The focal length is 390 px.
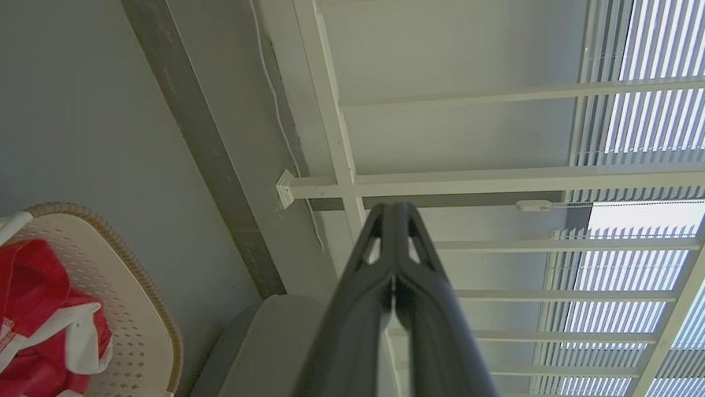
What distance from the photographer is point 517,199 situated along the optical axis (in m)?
1.03

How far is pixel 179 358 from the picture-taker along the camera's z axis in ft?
1.61

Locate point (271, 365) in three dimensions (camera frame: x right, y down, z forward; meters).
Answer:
(-0.134, 0.277, 0.649)

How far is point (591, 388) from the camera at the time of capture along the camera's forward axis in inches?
59.44

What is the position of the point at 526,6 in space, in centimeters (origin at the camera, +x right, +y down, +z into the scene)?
(38.8, -42.9, 81.8)

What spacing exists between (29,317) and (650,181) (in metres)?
1.02

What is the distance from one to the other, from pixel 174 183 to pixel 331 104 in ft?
1.07

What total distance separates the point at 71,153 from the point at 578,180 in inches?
35.02

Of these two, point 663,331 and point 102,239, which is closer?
point 102,239

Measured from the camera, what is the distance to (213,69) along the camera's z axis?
696 millimetres

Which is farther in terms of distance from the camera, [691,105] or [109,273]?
[691,105]

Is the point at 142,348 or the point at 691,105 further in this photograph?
the point at 691,105

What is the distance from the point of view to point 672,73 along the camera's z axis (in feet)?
2.45

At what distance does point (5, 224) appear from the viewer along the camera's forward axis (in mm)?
300

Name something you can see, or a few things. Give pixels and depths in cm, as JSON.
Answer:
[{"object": "white railing", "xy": [506, 177], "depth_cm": 81.3}]

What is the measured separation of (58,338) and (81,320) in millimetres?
26

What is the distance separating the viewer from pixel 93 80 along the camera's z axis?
545 mm

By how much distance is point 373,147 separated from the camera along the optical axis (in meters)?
1.11
